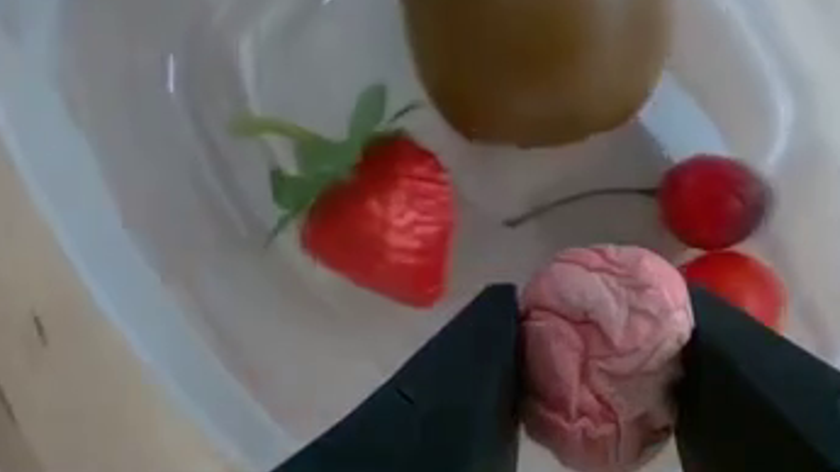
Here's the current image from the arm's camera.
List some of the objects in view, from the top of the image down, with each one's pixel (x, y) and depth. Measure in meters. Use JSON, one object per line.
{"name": "red cherry", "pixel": [709, 203], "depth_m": 0.174}
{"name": "red strawberry", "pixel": [376, 205], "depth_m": 0.156}
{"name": "red cherry", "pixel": [738, 278], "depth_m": 0.169}

